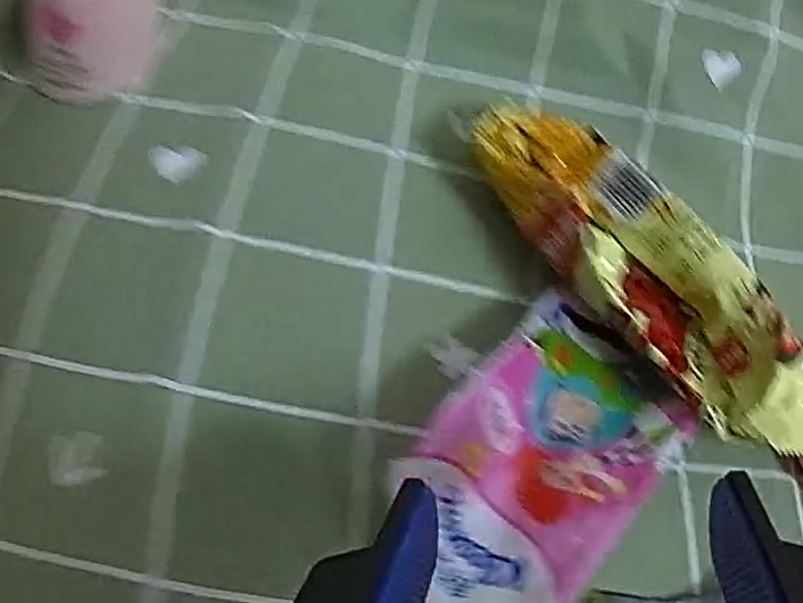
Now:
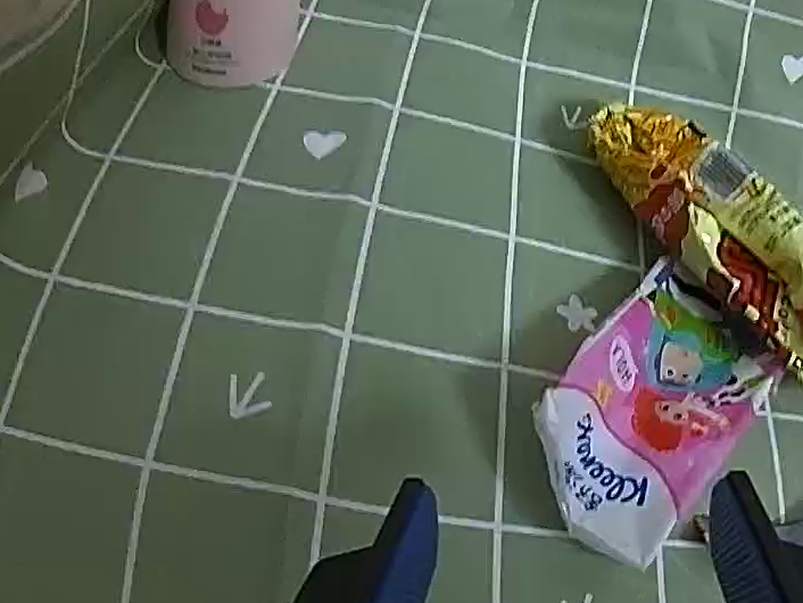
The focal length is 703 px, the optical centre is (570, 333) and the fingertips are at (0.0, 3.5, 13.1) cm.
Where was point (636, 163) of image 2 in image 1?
[524, 178]
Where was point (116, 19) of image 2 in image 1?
out of view
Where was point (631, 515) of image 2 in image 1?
out of view
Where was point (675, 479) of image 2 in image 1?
[560, 557]
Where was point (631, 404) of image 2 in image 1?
[510, 467]
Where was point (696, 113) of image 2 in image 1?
[604, 121]
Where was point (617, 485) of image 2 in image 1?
[490, 566]
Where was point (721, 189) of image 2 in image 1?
[628, 208]
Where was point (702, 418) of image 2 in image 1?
[594, 481]
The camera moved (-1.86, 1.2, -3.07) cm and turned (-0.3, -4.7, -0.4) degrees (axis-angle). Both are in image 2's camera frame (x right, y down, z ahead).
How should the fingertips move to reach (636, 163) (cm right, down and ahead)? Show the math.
Match in image 1: (524, 178)
Lens distortion: small
Without the rotation = (524, 178) rotated by (0.3, 4.7, 0.4) degrees = (583, 174)
Shift in x = 583 - 636 = -53 px
Pixels from centre = 583 - 570 = 13 px
Depth = (focal length * move right - pixels from centre * move ahead) / shift = (703 * (-1.86) - 13 * (-3.07)) / (-53) = (-1307.58 - (-39.91)) / (-53) = -1267.67 / (-53) = 23.9 cm
Right of the camera ~ 2.3 cm
Down from the camera ~ -6.0 cm
From the fingertips = (right, down, depth) - fingertips = (2.3, -6.0, 23.9) - (0.0, 3.5, 13.1) = (2.3, -9.5, 10.8) cm
Would closing now pinch that exact spot? no
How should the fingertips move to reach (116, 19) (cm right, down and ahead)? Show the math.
Match in image 1: out of view, so can't triangulate
Depth ~ 16.5 cm
Right of the camera ~ -13.8 cm
Down from the camera ~ -9.6 cm
From the fingertips = (right, down, depth) - fingertips = (-13.8, -9.6, 16.5) - (0.0, 3.5, 13.1) = (-13.8, -13.1, 3.4) cm
Would closing now pinch that exact spot? no
